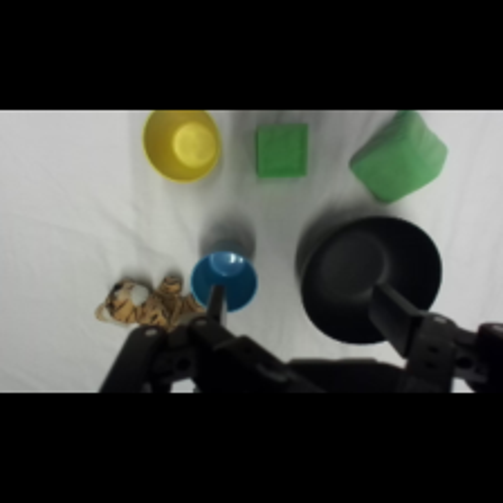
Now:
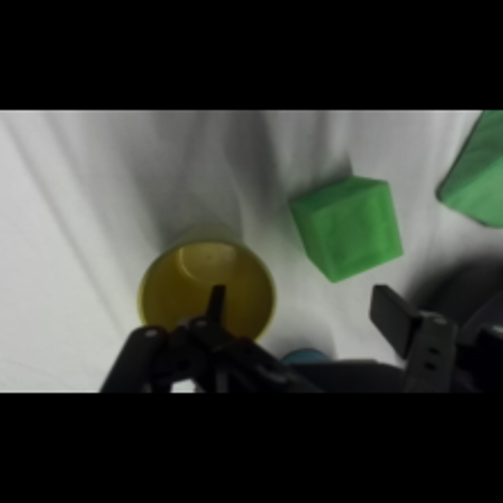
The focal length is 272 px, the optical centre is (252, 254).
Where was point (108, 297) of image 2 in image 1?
[122, 148]
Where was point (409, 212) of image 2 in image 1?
[330, 169]
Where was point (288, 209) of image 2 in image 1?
[254, 135]
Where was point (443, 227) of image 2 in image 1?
[349, 189]
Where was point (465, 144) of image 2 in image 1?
[376, 137]
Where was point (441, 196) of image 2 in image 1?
[351, 166]
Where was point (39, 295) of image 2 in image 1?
[80, 128]
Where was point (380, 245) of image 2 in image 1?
[294, 164]
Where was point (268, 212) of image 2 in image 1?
[241, 131]
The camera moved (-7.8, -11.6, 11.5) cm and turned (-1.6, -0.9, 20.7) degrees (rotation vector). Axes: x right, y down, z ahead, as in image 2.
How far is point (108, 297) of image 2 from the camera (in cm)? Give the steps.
Match in image 1: (122, 148)
Lens distortion: small
With the camera's turn undone = (122, 148) rotated by (1.6, 0.9, -20.7) degrees = (96, 193)
Parallax in y = 193 - 297 = -104 px
Pixels from centre = 193 - 254 = -61 px
Depth = (focal length * move down - pixels from centre * move ahead) / parallax = (272 * (-11.6) - (-61) * 11.5) / (-104) = (-3155.2 - (-701.5)) / (-104) = -2453.7 / (-104) = 23.6 cm
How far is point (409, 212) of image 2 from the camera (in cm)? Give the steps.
Match in image 1: (330, 169)
Lens distortion: small
With the camera's turn undone = (330, 169) rotated by (1.6, 0.9, -20.7) degrees = (298, 137)
Parallax in x = 298 - 409 = -111 px
Pixels from centre = 298 - 252 = 46 px
Depth = (focal length * move right - pixels from centre * move ahead) / parallax = (272 * (-7.8) - 46 * 11.5) / (-111) = (-2121.6 - 529) / (-111) = -2650.6 / (-111) = 23.9 cm
